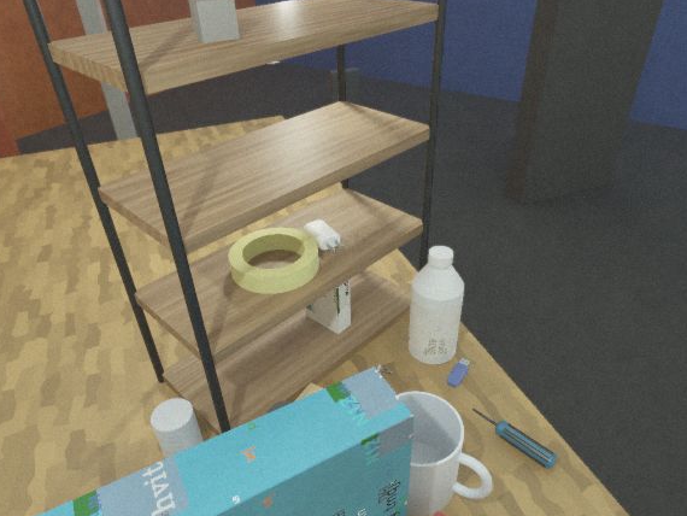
How far is the USB stick seen at (458, 373) from where the picture was taken? Roughly is fine.
The depth is 67 cm.
Between the block seen at (213, 17) and the cylinder seen at (175, 426), which is nearer the lens?
The block, by the look of it.
need distance the block seen at (213, 17) to the screwdriver seen at (523, 443)
Roughly is fine.
About 53 cm, straight-line.
